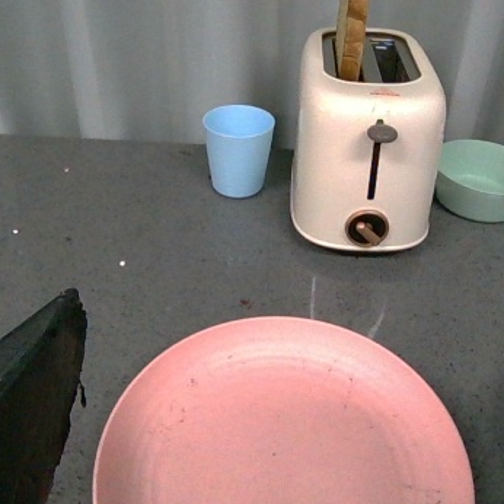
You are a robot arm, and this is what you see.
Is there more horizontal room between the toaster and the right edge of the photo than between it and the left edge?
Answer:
No.
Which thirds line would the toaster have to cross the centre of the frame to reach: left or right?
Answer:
Left.
